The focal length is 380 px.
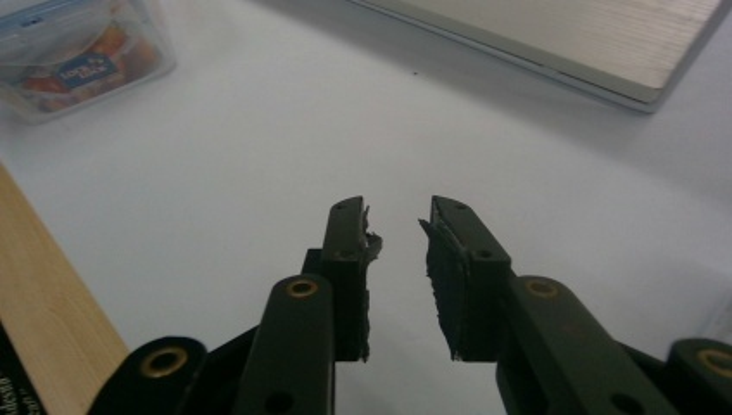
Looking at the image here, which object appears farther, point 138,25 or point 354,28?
point 354,28

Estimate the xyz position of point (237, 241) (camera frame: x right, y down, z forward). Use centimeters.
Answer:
(-6.6, 1.8, 19.3)

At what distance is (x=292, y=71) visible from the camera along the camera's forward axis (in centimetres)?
26.2

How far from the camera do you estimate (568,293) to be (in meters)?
0.07

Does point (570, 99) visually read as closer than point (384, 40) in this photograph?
Yes

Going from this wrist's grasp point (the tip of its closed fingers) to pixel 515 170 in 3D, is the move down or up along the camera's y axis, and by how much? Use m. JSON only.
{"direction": "up", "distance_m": 0.026}

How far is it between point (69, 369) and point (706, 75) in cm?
36.2

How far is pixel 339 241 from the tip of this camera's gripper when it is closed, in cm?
3.1

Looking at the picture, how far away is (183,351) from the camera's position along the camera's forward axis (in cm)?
5.8

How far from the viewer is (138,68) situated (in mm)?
264

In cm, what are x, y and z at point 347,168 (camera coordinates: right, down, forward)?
(-1.0, -2.1, 21.0)

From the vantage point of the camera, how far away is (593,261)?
16.4cm

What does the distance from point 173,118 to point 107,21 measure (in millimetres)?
68

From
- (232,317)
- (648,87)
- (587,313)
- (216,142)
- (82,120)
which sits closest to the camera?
(587,313)

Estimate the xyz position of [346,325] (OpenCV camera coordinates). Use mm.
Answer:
(-4, 25, 78)

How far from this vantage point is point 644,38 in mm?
213

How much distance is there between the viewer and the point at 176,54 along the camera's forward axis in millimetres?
290

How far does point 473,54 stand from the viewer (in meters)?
0.25

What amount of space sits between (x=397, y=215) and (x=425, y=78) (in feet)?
0.34

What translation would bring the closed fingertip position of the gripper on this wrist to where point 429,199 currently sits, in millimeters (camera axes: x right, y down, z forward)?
(24, -10, 80)

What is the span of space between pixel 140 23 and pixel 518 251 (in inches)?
10.56

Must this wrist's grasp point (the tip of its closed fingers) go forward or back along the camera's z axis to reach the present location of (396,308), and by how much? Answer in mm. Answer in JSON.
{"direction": "forward", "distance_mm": 52}

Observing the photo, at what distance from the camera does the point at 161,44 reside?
26.4 cm

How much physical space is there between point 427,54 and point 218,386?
0.794 ft

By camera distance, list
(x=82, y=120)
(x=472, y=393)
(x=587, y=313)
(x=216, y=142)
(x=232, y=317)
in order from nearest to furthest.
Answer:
1. (x=587, y=313)
2. (x=472, y=393)
3. (x=232, y=317)
4. (x=216, y=142)
5. (x=82, y=120)

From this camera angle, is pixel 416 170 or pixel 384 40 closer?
pixel 416 170

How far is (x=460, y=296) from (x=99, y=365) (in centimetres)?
17.3
